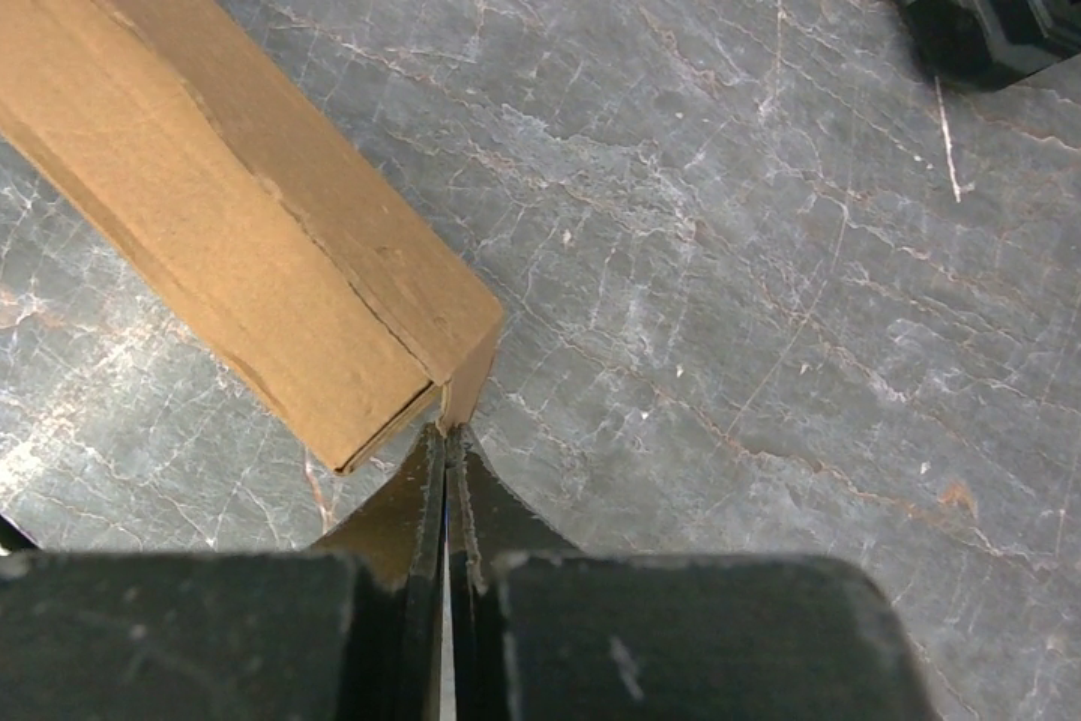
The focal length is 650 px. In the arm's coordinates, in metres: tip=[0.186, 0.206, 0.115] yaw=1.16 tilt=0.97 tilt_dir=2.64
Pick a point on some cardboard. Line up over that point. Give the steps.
Cardboard: at (126, 89)
Going straight down, the gripper lands at: (412, 424)
Error right in the picture: about -0.078 m
Error up in the picture: about 0.083 m
Picture right, in the arm's axes = (cos(yaw), sin(yaw)) = (cos(1.16), sin(1.16)) = (0.399, 0.917)
Picture up, in the arm's axes = (-sin(yaw), cos(yaw)) = (-0.917, 0.399)
Move = error right * picture right + error up * picture up = -0.078 * (0.399, 0.917) + 0.083 * (-0.917, 0.399) = (-0.107, -0.038) m
New position = tip + move = (0.186, 0.206) + (-0.107, -0.038) = (0.079, 0.168) m
Distance to move = sqrt((-0.107)^2 + (-0.038)^2) = 0.114 m
Already lined up (within 0.02 m)? 0.114 >= 0.02, so no
